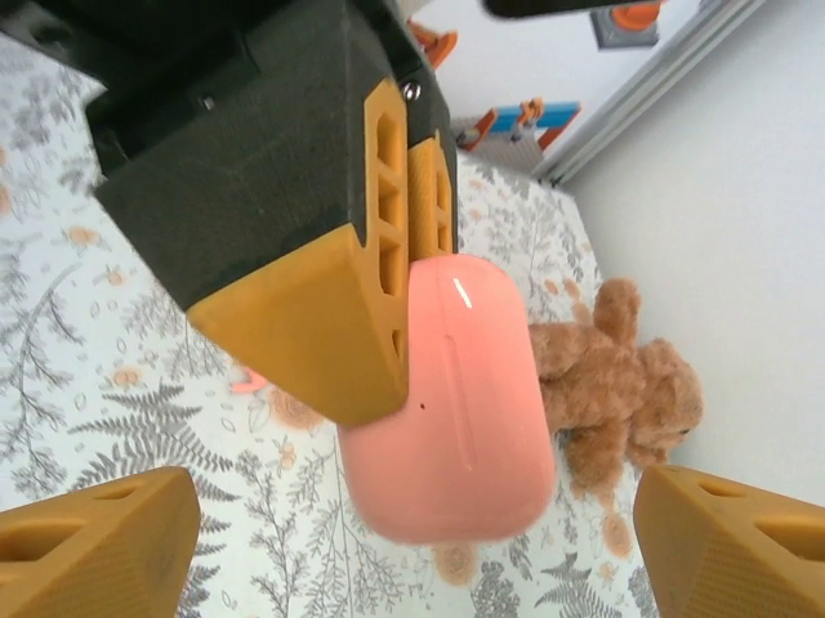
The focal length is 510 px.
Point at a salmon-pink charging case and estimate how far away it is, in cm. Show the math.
Location: (454, 469)
Opposite edges: (411, 266), (463, 541)
Span in pixels = sqrt((463 - 411)^2 + (541 - 266)^2) = 280 px
Real span: about 5.5 cm
Distance from the camera = focal length * real span / span in pixels = 510 * 5.5 / 280 = 10.0 cm
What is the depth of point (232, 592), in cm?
31.3
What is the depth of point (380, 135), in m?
0.096
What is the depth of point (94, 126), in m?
0.104
